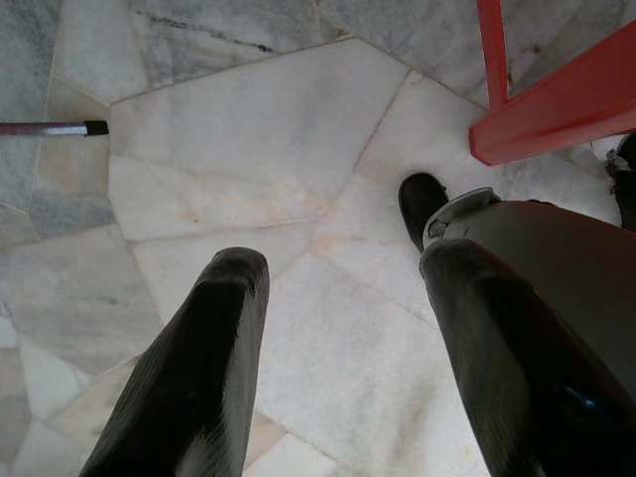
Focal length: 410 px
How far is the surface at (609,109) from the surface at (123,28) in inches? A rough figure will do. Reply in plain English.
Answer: ~27 inches
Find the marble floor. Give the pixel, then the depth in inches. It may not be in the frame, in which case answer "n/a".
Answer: (248,169), 26 inches
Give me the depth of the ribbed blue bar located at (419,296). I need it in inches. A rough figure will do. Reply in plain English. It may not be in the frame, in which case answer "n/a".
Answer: n/a
